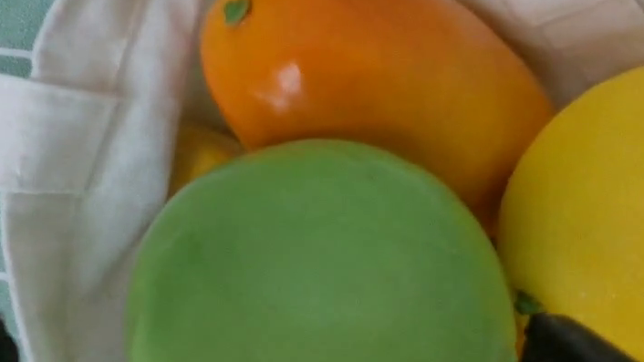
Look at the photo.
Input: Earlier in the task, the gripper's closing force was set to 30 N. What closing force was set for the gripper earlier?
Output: 30 N
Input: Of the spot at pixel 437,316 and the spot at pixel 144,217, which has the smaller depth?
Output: Pretty sure it's the spot at pixel 437,316.
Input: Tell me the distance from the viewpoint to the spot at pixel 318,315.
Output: The camera is 13.8 cm from the spot at pixel 318,315.
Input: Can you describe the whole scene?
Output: Several smooth, fruit-like items in green, orange and yellow are gathered together in a close-up view. Cream-colored fabric surrounds them, and a green surface with pale lines shows at the left edge. Dark shapes, probably the gripper's fingers, show at the lower corners.
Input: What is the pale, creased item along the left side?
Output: It is cream-colored fabric with visible seams, possibly part of a cloth bag.
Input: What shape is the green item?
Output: It looks rounded, with a smoothly curved top edge.
